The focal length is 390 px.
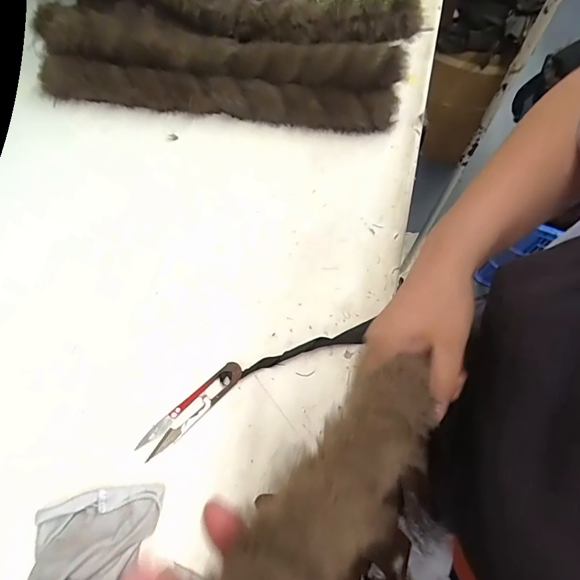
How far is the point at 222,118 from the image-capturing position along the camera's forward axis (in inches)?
18.10

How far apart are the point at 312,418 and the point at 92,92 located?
1.459 ft

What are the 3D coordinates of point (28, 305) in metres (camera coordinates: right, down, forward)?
(-0.290, 0.017, 0.433)

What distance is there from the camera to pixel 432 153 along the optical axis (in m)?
1.41

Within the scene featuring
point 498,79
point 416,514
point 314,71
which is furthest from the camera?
point 498,79

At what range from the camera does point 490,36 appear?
1.00 m

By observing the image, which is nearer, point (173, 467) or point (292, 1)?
point (173, 467)

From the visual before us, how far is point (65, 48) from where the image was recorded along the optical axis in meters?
0.44

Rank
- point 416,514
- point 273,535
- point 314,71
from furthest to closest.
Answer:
point 314,71 → point 416,514 → point 273,535

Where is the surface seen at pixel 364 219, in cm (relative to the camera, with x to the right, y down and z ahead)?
(7.6, -7.2, 39.8)

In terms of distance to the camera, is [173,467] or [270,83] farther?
[270,83]

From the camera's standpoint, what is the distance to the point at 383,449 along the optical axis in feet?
0.60

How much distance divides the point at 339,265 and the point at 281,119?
0.19 metres

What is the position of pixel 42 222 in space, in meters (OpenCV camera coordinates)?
(-0.282, -0.077, 0.445)

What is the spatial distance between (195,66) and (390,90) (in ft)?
0.71

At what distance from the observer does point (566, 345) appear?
0.680 feet

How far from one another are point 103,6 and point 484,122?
604mm

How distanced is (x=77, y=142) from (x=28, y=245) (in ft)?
0.44

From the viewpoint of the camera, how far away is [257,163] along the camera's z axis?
0.43 metres

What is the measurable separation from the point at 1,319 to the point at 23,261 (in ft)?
0.22

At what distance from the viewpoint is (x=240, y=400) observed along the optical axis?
326 mm

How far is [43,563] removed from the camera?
264mm

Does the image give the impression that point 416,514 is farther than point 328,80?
No
